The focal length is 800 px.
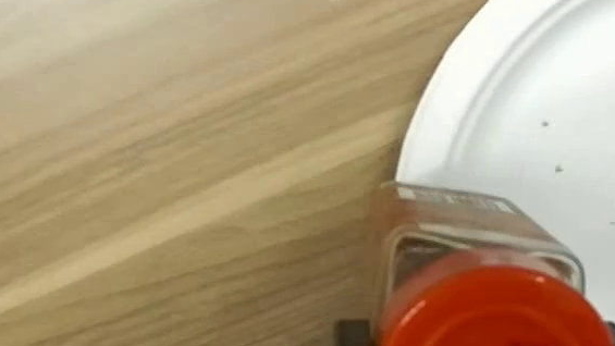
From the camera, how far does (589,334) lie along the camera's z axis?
137mm

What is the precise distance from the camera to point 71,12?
0.291 meters

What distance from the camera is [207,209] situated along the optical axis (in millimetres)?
302

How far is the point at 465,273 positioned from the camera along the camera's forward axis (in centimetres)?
13.9

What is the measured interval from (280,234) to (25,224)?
9.6 cm

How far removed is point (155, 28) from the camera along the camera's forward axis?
29.1 cm

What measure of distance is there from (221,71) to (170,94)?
20mm

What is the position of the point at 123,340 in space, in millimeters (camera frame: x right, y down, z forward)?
(-73, 66, 313)

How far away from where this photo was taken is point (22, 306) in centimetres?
31.1

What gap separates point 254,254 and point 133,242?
46 mm

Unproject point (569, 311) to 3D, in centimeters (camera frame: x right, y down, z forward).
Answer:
(4.6, 2.4, 13.7)

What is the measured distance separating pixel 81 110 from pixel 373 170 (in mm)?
109

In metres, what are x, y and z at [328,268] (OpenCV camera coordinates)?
(0.008, 0.037, 0.305)

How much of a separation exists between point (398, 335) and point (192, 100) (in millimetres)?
175

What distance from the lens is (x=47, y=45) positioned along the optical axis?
11.54 inches

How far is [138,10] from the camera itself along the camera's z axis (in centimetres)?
29.0

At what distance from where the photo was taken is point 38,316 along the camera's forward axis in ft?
1.023
